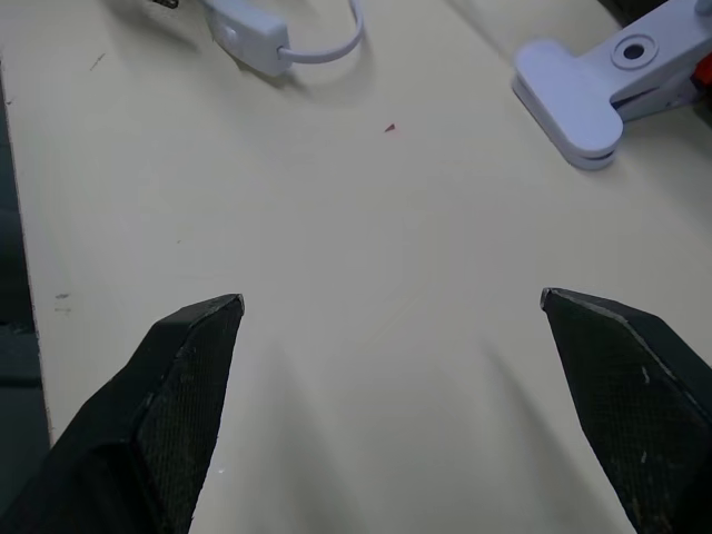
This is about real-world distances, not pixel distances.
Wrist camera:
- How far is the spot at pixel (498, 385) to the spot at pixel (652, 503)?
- 9.3 cm
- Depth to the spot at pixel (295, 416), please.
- 14.6 cm
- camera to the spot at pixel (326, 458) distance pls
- 14.1 cm
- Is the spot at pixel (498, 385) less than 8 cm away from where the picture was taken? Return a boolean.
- false
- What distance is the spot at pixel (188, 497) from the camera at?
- 7.0 cm
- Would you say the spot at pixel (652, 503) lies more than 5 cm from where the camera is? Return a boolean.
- true
